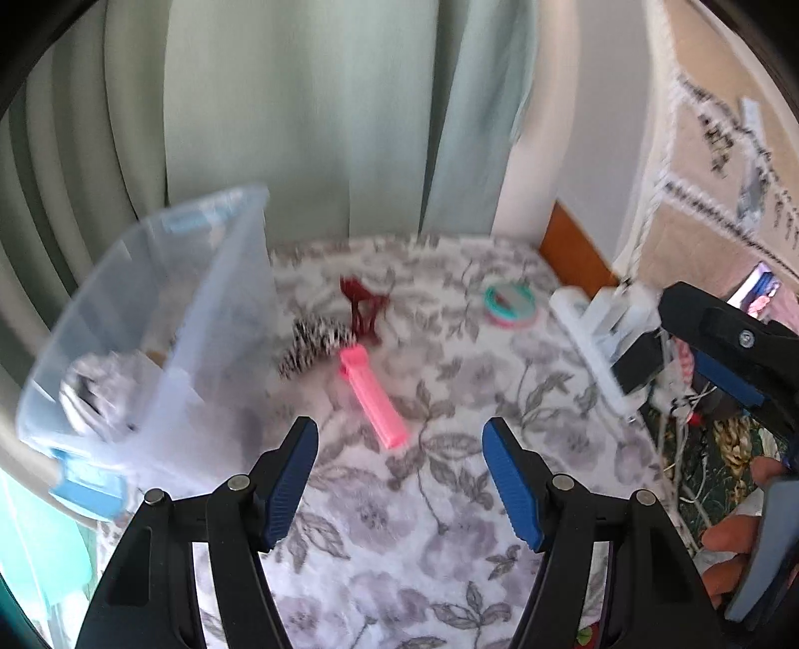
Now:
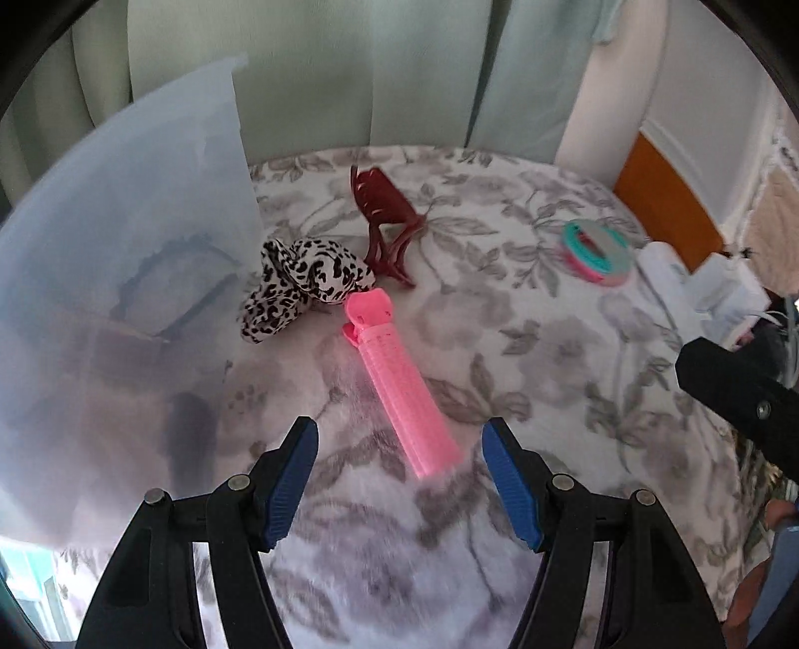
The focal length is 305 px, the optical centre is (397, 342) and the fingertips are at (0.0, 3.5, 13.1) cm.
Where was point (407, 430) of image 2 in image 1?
[378, 421]
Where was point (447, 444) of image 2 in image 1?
[402, 431]
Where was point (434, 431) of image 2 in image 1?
[395, 424]
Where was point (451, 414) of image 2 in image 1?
[405, 415]
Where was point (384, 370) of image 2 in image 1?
[365, 392]
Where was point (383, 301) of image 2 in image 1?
[362, 352]
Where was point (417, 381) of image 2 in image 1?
[384, 397]
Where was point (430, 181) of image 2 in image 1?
[392, 265]
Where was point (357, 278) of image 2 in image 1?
[346, 339]
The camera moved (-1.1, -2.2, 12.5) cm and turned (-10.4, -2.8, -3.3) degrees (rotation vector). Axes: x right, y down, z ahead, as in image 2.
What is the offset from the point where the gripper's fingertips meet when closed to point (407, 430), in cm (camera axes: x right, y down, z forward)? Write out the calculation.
Same point in image 1: (378, 421)
Lens distortion: small
Corrected for the turn = (378, 421) rotated by (10.4, 2.8, 3.3) degrees = (390, 363)
Parallax in y = 363 - 430 = -67 px
Pixels from centre = 363 - 342 = 21 px
Depth = (focal length × move down - pixels from centre × move ahead) / parallax = (305 × (-2.2) - 21 × 12.5) / (-67) = (-671 - 262.5) / (-67) = -933.5 / (-67) = 13.9 cm
Right of the camera = (x - centre x) × depth / focal length = (407 - 397) × 13.9 / 305 = 0.5 cm
Down from the camera = (y - centre y) × depth / focal length = (430 - 342) × 13.9 / 305 = 4.0 cm
From the fingertips = (right, down, depth) - fingertips = (0.5, 4.0, 13.9) - (0.0, 3.5, 13.1) = (0.5, 0.5, 0.8) cm
Between the fingers? maybe
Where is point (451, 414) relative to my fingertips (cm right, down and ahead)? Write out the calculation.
Same point in image 1: (405, 415)
Lens distortion: small
Corrected for the turn = (405, 415) rotated by (10.4, 2.8, 3.3) degrees = (417, 359)
Parallax in y = 359 - 414 = -55 px
Pixels from centre = 359 - 342 = 17 px
Depth = (focal length × move down - pixels from centre × move ahead) / parallax = (305 × (-2.2) - 17 × 12.5) / (-55) = (-671 - 212.5) / (-55) = -883.5 / (-55) = 16.1 cm
Right of the camera = (x - centre x) × depth / focal length = (451 - 397) × 16.1 / 305 = 2.9 cm
Down from the camera = (y - centre y) × depth / focal length = (414 - 342) × 16.1 / 305 = 3.8 cm
From the fingertips = (right, down, depth) - fingertips = (2.9, 3.8, 16.1) - (0.0, 3.5, 13.1) = (2.9, 0.3, 3.0) cm
Between the fingers? no
